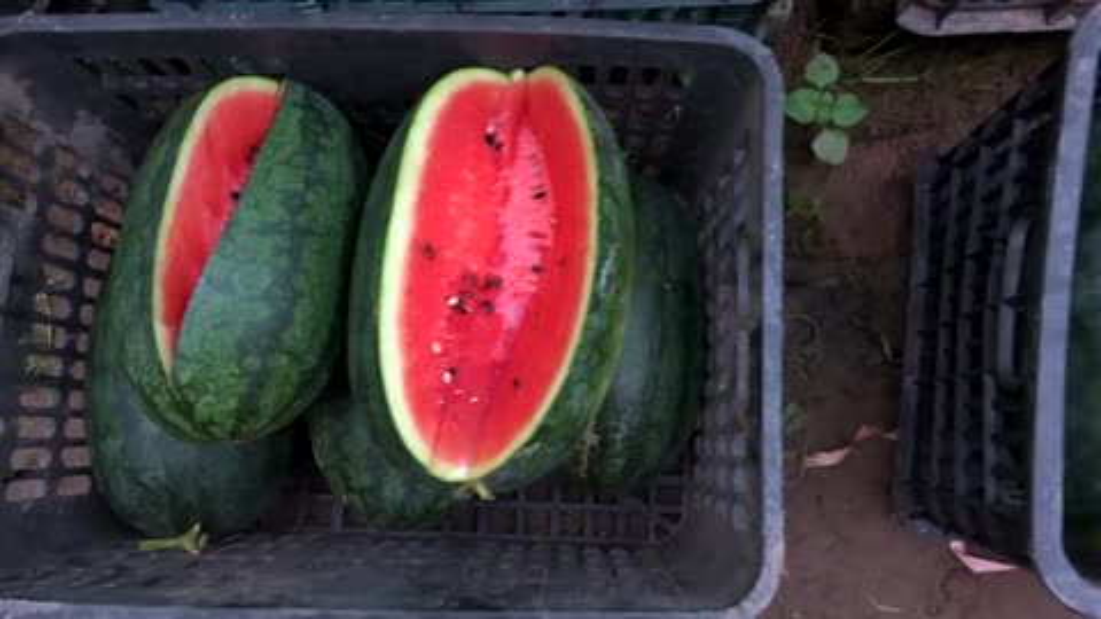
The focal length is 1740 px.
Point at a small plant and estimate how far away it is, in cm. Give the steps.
Location: (826, 108)
Opposite edges: (815, 56), (838, 163)
Apparent size = √((838 − 815)² + (163 − 56)²) = 109 px
Physical size ≈ 9.7 cm
Distance = focal length × physical size ÷ apparent size = 1740 × 9.7 ÷ 109 = 154.8 cm
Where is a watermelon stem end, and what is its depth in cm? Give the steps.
Location: (177, 542)
Opposite edges: (138, 546), (205, 537)
Apparent size = √((205 − 138)² + (546 − 537)²) = 68 px
Physical size ≈ 4.9 cm
Distance = focal length × physical size ÷ apparent size = 1740 × 4.9 ÷ 68 = 125.4 cm
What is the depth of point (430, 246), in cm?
115.9
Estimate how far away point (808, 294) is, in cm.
158.7
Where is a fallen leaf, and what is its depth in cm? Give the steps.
Location: (847, 448)
Opposite edges: (806, 466), (895, 432)
Apparent size = √((895 − 806)² + (466 − 432)²) = 95 px
Physical size ≈ 8.6 cm
Distance = focal length × physical size ÷ apparent size = 1740 × 8.6 ÷ 95 = 157.5 cm
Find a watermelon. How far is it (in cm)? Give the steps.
Location: (492, 278)
Opposite edges: (464, 480), (519, 72)
Apparent size = √((519 − 464)² + (480 − 72)²) = 412 px
Physical size ≈ 27.6 cm
Distance = focal length × physical size ÷ apparent size = 1740 × 27.6 ÷ 412 = 116.6 cm
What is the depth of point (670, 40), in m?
1.152
